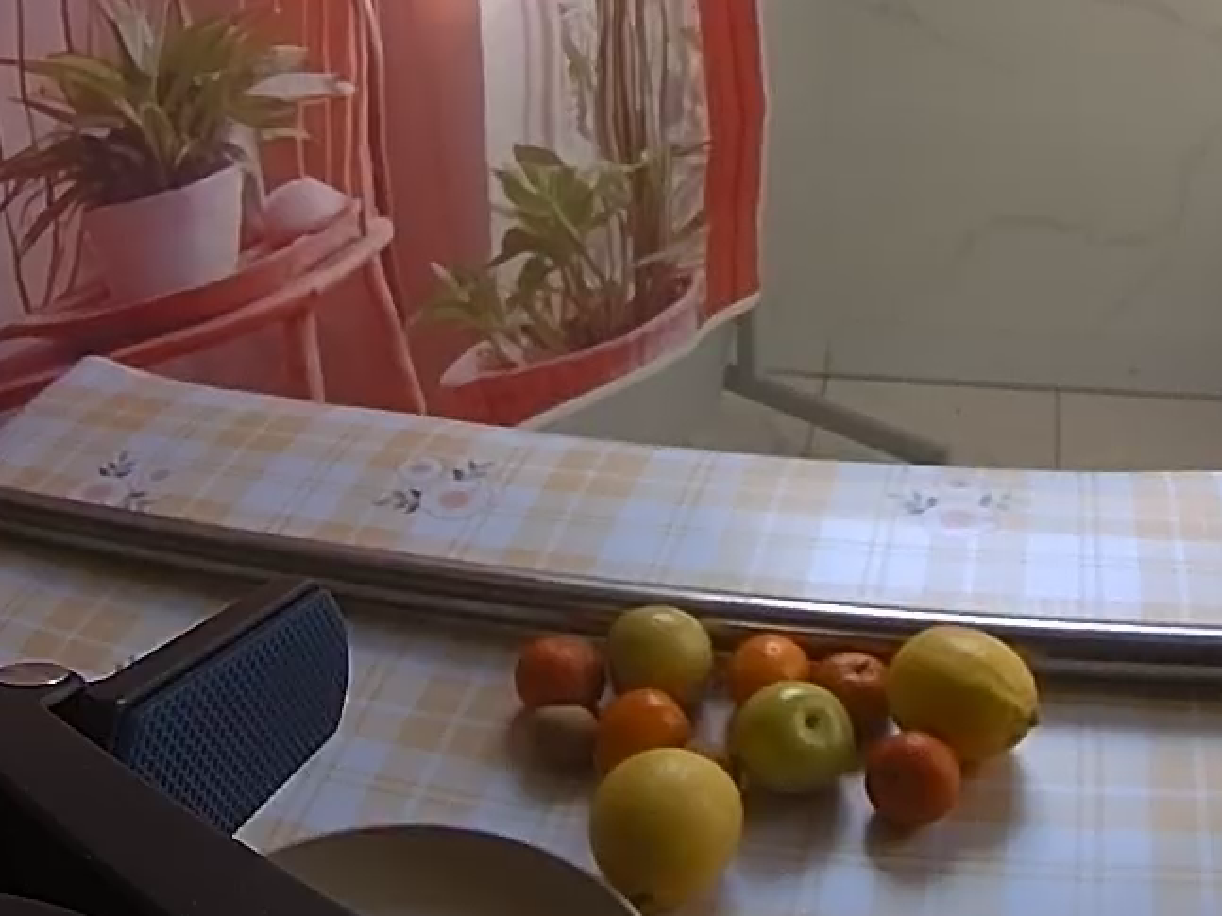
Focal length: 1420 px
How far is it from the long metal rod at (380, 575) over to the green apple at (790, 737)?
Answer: ~231 millimeters.
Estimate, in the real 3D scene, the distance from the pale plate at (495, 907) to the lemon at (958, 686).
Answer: ~201 millimeters.
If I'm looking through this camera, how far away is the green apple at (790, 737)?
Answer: ~527 millimeters.
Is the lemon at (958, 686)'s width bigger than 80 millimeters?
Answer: No.
